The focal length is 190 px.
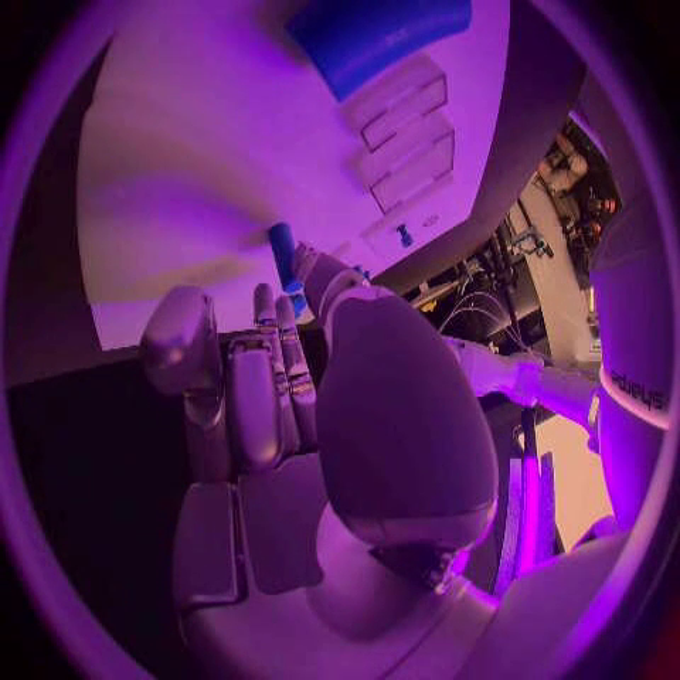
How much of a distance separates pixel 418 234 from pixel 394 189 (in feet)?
0.49

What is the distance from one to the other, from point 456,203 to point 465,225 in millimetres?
128

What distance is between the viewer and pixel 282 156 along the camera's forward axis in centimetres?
8.5

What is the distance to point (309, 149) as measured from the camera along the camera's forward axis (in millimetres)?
88

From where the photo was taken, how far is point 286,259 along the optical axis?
4.57 inches

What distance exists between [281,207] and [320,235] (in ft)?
0.19

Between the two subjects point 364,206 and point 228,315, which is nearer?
point 364,206

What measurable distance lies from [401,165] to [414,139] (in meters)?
0.02

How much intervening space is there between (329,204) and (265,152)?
2.65 inches

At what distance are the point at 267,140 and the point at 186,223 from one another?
0.06m

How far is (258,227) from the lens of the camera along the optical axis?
0.12 m

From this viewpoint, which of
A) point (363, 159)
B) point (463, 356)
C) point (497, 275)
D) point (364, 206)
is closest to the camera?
point (363, 159)

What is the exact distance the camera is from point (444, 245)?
356 millimetres

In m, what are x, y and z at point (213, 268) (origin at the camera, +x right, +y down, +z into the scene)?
(-0.100, -0.046, 0.132)

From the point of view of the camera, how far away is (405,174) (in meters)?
0.11

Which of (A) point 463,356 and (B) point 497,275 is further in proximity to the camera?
(B) point 497,275

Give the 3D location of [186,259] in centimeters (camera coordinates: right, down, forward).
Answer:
(-10.7, -4.5, 10.6)

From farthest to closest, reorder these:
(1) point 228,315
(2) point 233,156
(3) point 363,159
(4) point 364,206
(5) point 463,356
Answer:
(5) point 463,356 → (1) point 228,315 → (4) point 364,206 → (3) point 363,159 → (2) point 233,156

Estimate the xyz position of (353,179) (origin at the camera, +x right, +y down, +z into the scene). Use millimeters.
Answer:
(13, -95, 122)

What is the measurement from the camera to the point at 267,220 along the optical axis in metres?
0.12

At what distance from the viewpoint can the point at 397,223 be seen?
0.20 metres

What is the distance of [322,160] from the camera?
99mm

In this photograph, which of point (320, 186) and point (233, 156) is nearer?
point (233, 156)
